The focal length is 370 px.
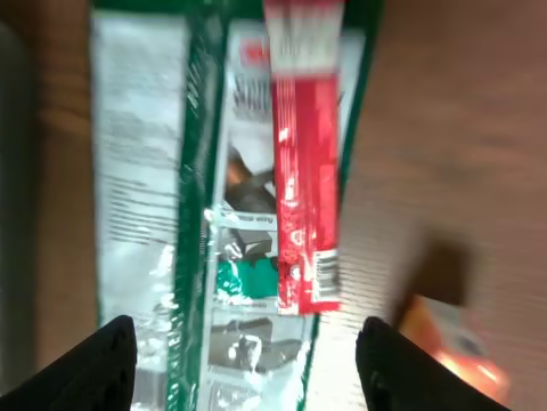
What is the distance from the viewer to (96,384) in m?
0.072

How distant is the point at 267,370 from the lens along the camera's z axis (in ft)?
0.691

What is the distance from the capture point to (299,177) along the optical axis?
173mm

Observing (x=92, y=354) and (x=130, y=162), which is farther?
(x=130, y=162)

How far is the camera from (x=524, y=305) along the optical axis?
0.194 meters

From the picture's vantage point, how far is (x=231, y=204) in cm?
18.2

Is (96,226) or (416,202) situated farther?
(96,226)

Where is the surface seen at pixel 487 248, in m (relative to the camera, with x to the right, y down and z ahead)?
(0.104, 0.021, 0.188)

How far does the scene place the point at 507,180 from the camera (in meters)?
0.178

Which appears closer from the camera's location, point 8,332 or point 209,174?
point 209,174

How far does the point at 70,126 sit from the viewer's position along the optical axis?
0.198 meters

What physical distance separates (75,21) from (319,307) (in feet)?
0.635

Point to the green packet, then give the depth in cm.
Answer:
(205, 171), 17.9 cm

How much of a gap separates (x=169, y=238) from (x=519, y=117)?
6.83 inches

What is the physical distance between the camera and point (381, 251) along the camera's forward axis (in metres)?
0.195

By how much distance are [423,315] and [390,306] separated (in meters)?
0.020

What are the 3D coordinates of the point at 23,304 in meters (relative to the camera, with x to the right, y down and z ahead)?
(-0.158, 0.062, 0.219)

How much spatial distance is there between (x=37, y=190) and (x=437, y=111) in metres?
0.221
